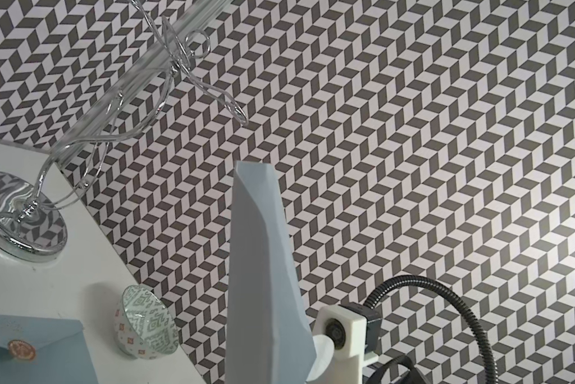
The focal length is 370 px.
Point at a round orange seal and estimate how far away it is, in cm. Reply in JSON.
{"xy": [23, 352], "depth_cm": 42.6}
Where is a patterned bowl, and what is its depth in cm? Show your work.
Location: (147, 331)
Endpoints: (140, 285), (150, 359)
Apparent size = sqrt((150 - 140)^2 + (359 - 285)^2) = 75 px
Physical size ≈ 11.5 cm
Depth = focal length * physical size / apparent size = 370 * 11.5 / 75 = 56.7 cm
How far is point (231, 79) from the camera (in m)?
0.764
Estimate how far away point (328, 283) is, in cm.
73.7
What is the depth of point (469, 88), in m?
0.682
